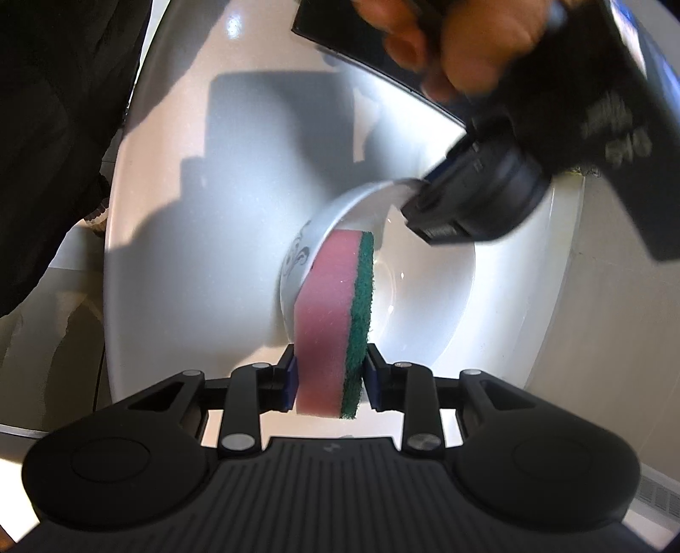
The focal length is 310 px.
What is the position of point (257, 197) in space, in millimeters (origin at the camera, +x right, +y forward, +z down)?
(-51, 214, -54)

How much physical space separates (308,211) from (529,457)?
21.8cm

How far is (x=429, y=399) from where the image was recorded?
7.3cm

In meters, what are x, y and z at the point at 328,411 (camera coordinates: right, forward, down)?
(-0.001, 0.125, 0.058)

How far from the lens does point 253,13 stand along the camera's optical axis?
6.57 inches

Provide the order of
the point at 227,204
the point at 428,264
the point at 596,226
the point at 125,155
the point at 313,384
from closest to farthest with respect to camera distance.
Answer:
the point at 313,384
the point at 125,155
the point at 227,204
the point at 428,264
the point at 596,226

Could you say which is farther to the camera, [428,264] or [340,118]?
[428,264]

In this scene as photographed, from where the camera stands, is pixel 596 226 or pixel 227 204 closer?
pixel 227 204

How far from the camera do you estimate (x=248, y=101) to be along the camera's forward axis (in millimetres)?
190

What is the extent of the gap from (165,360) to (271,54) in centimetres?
23.9

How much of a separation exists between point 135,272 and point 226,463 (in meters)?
0.177

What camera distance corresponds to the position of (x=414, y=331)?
0.267 meters

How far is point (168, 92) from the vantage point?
0.160 m

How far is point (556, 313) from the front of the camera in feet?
1.496

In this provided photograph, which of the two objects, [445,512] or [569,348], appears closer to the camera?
[445,512]

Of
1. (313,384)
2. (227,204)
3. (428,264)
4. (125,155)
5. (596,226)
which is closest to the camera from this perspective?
(313,384)

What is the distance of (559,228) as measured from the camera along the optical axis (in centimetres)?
45.1

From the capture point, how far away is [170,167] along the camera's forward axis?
0.177 m

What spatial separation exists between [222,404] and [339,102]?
22.5 centimetres

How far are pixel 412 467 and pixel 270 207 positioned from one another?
0.200 meters

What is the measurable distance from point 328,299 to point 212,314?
0.432 feet

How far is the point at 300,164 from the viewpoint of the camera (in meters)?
0.223

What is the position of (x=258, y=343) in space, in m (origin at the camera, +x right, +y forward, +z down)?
(-0.058, 0.246, 0.056)
